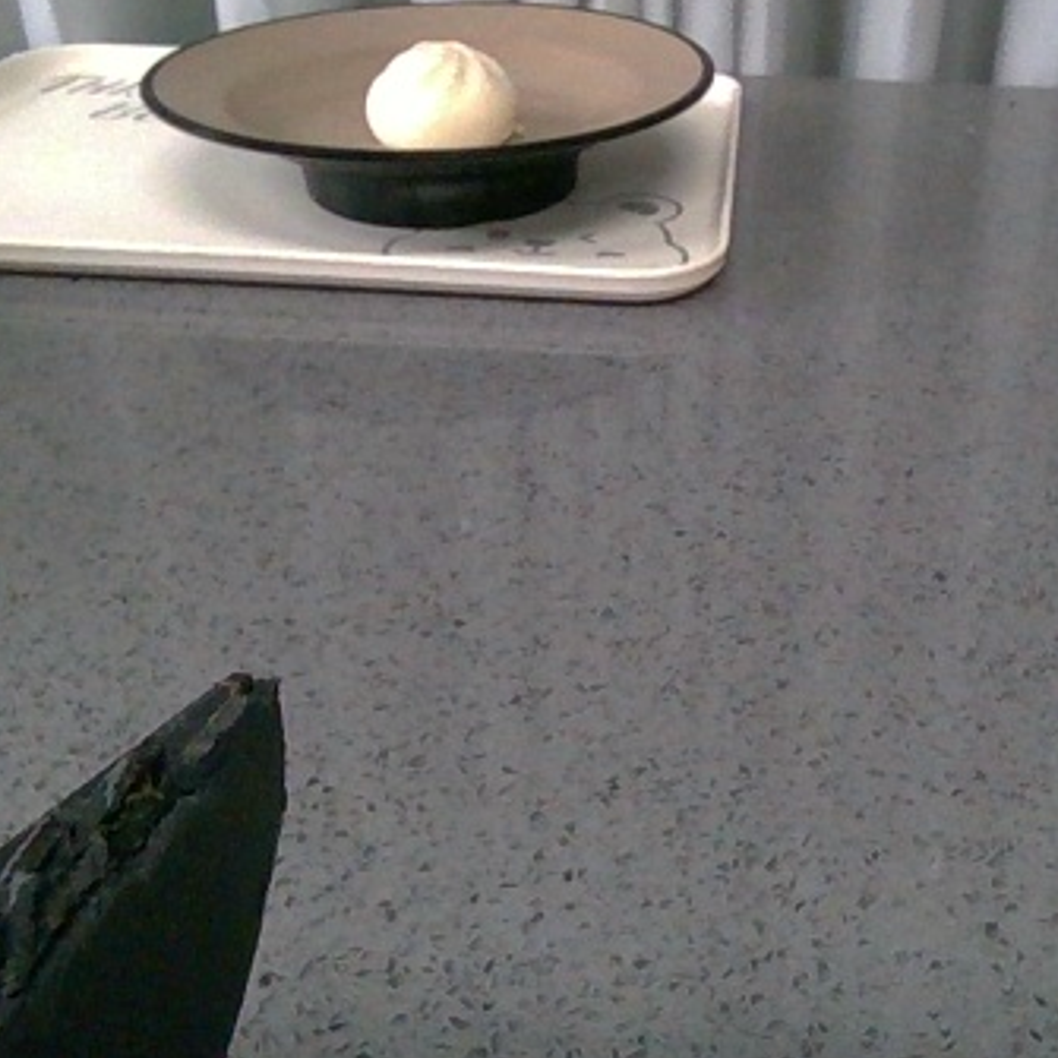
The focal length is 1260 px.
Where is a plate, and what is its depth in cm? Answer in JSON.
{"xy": [273, 86], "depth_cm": 54.1}
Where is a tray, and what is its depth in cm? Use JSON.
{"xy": [26, 165], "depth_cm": 55.4}
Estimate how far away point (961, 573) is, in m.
0.310
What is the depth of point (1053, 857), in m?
0.232
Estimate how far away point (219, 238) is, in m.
0.482
